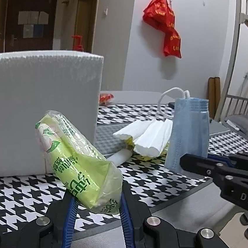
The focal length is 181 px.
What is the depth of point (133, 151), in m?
0.305
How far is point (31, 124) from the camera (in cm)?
19.4
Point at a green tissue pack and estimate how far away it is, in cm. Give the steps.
Location: (77, 163)
Edges: (62, 183), (96, 148)
Span in the image = sqrt((96 - 62)^2 + (183 - 148)^2) = 49 px
Physical span: about 2.8 cm
Depth = focal length * physical span / span in the image = 181 * 2.8 / 49 = 10.3 cm
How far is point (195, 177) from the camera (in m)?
0.171
